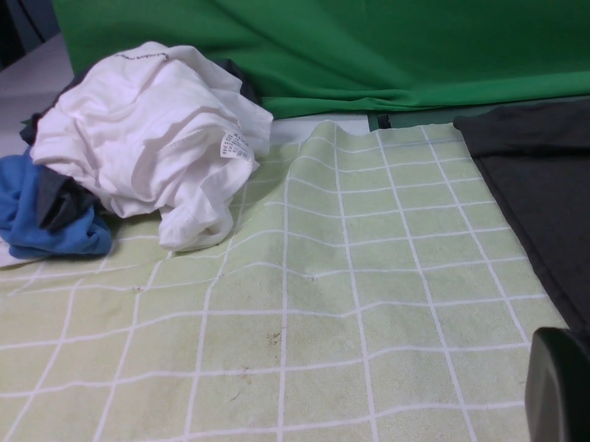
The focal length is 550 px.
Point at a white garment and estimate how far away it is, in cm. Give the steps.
Position in the image: (134, 127)
Opposite edges: (80, 83), (239, 187)
Span in pixels = √((239 - 80)² + (187 - 83)²) = 190 px
Real span ≈ 16.7 cm
Distance = focal length · real span / span in pixels = 550 · 16.7 / 190 = 48.3 cm
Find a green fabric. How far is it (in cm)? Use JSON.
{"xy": [334, 54], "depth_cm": 60.8}
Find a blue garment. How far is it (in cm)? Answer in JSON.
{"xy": [1, 185], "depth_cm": 43.0}
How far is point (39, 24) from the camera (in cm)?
112.2
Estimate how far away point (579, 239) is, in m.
0.400
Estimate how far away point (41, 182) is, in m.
0.424
